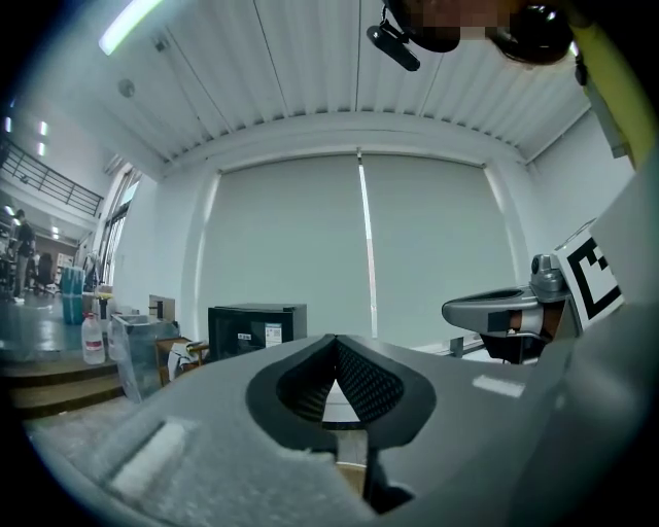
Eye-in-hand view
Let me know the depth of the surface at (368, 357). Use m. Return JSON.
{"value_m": 0.08}
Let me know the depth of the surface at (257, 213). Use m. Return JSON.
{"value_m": 1.42}
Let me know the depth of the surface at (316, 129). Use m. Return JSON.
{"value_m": 1.30}
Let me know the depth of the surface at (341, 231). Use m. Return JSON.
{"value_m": 1.32}
